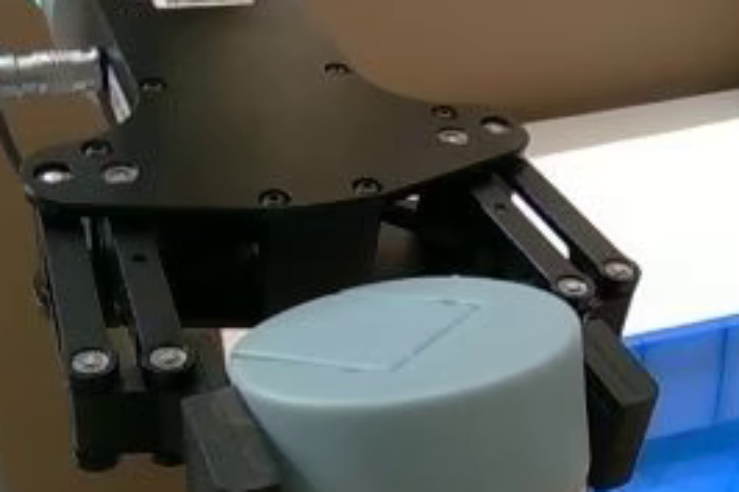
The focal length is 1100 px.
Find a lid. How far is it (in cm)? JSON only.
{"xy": [415, 407], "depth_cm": 12.8}
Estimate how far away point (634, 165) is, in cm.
85.8
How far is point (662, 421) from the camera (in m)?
0.60
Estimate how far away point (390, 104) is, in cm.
21.0
